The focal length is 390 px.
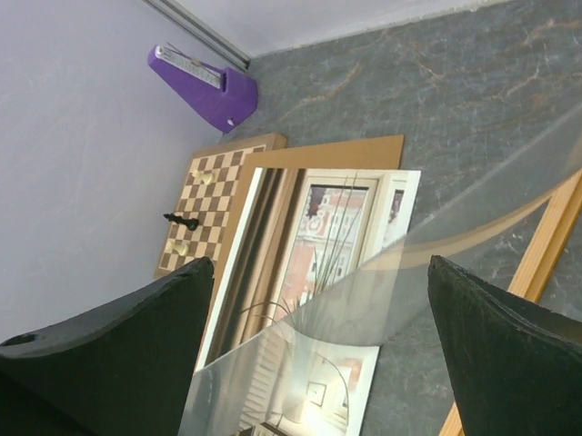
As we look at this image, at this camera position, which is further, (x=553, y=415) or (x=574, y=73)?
(x=574, y=73)

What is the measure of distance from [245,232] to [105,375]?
0.558 metres

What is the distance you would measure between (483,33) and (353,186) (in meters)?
0.249

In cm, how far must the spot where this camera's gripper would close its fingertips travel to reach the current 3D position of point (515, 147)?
34.4

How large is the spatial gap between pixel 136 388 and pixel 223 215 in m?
0.619

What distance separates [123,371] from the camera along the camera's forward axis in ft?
0.285

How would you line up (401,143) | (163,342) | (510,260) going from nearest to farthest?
(163,342) → (510,260) → (401,143)

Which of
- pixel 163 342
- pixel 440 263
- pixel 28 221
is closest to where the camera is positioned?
pixel 163 342

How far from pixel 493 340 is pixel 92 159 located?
82.3 centimetres

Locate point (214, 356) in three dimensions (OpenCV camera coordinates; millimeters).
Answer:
(-114, 209, 600)

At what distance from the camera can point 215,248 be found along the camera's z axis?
0.692 m

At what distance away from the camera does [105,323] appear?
0.087 metres

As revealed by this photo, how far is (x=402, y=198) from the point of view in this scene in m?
0.473

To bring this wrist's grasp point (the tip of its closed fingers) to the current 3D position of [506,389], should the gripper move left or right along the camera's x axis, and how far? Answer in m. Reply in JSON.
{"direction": "right", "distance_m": 0.037}

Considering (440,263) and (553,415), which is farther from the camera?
(440,263)

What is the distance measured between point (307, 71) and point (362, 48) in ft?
0.403

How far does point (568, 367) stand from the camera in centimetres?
6.1

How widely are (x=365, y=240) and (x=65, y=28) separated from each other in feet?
2.135

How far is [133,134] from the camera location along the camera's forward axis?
817 mm

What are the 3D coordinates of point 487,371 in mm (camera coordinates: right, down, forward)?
(48, 38, 92)

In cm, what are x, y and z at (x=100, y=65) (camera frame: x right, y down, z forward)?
(-35.5, -28.5, 76.3)

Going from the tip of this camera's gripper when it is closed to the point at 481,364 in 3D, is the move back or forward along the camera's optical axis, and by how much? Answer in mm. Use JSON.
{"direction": "back", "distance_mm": 54}

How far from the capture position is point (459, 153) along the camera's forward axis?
1.435ft

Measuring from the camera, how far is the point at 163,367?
107 millimetres

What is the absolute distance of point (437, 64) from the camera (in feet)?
1.648

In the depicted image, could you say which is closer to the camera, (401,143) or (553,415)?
(553,415)

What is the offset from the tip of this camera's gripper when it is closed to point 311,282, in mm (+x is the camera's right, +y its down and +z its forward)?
(17, 67, 372)
